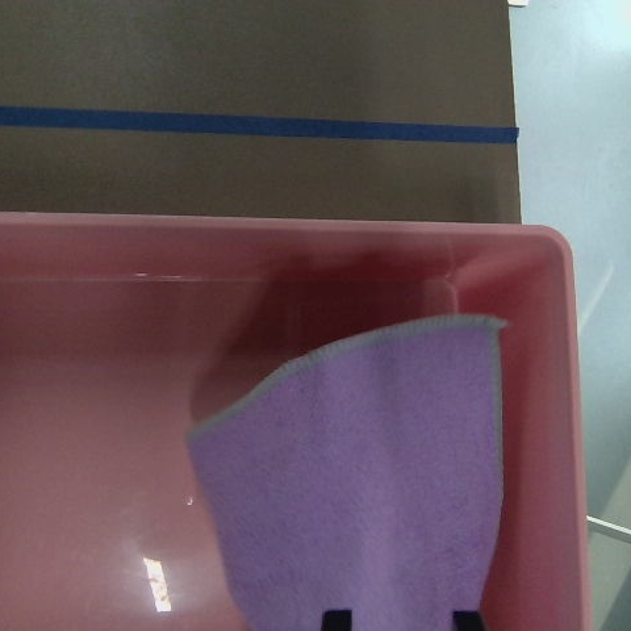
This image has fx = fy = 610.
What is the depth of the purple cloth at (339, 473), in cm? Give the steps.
Physical size ≈ 14.9 cm
Endpoints: (198, 475), (501, 472)
Size in pixels = √((501 − 198)² + (475 − 472)²) = 303 px
Distance = focal length × physical size / size in pixels = 610 × 14.9 / 303 = 30.0 cm
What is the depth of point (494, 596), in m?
0.320
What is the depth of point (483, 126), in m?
0.367
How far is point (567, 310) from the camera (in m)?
0.263
